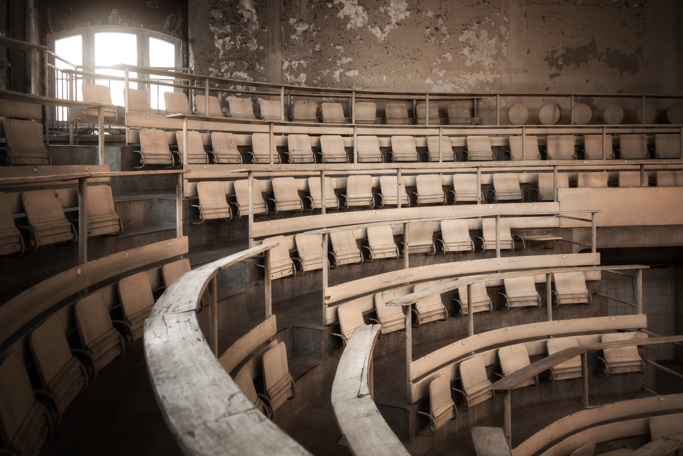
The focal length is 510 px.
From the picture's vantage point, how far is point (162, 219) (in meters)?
3.51

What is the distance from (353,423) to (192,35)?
6416mm

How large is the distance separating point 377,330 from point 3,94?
80.1 inches

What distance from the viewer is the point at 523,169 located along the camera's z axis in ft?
19.2

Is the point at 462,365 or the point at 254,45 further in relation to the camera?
the point at 254,45

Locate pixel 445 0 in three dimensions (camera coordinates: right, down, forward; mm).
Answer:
(1422, -3102, 6992)

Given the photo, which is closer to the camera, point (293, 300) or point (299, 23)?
point (293, 300)

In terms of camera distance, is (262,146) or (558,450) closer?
(558,450)

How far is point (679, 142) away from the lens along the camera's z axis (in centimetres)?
634

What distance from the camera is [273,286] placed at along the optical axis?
12.0ft

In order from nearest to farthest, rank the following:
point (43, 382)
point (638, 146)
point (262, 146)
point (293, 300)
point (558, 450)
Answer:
point (43, 382)
point (558, 450)
point (293, 300)
point (262, 146)
point (638, 146)

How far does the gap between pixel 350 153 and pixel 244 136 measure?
1.35 m

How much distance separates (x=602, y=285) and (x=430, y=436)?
2.57 metres

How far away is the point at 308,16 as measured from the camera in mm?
6761

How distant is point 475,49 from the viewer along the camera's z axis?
7028 mm

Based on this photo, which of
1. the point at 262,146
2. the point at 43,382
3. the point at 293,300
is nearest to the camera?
the point at 43,382

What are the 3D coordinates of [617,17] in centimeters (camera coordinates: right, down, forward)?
(390, -298, 717)

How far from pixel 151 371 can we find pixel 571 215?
4.87 m

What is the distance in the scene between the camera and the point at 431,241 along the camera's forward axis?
14.6ft

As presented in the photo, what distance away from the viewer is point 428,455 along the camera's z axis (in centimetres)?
298

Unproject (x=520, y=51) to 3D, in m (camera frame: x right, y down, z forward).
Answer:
(2.49, -2.45, 7.09)

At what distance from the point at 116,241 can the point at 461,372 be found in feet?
7.32

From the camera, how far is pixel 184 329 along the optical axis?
0.97 m
